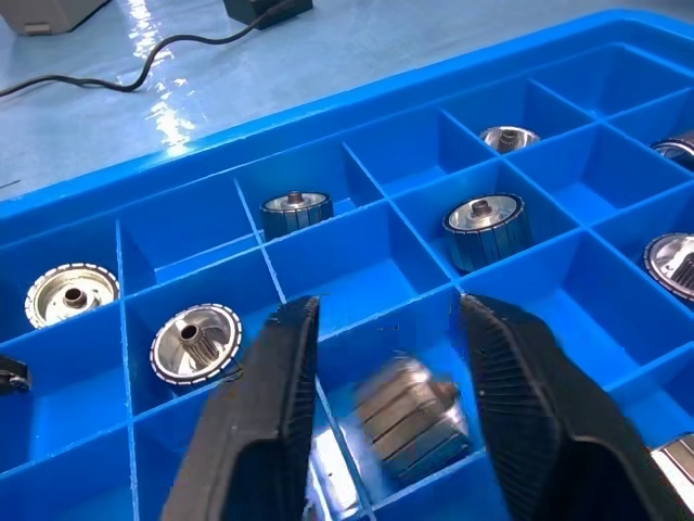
How much distance separates the camera from the surface at <599, 391> in inches? Use a full sentence.
The range from the camera to the surface at <599, 391> is 2.6 inches.
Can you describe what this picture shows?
Two dark gripper fingers reach over a blue tray divided into compartments, some of which hold shiny cylindrical metal parts, with a dark cable lying on the surface behind it.
Which sits in front relative to the camera, the small shiny ribbed metal roller near <406, 417> or the surface at <163, 192>? Use a full sentence.
Of the small shiny ribbed metal roller near <406, 417> and the surface at <163, 192>, the shallower in depth is the small shiny ribbed metal roller near <406, 417>.
how far is the surface at <599, 391> from the surface at <338, 126> in real life
Use inches. Use a full sentence.
The 3D distance between the surface at <338, 126> and the surface at <599, 391> comes to 5.9 inches.
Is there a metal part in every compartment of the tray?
No, several of the compartments are empty.
What's the depth to the surface at <633, 128> in inches? Use a full sentence.
The camera sees the surface at <633, 128> at a depth of 7.4 inches.
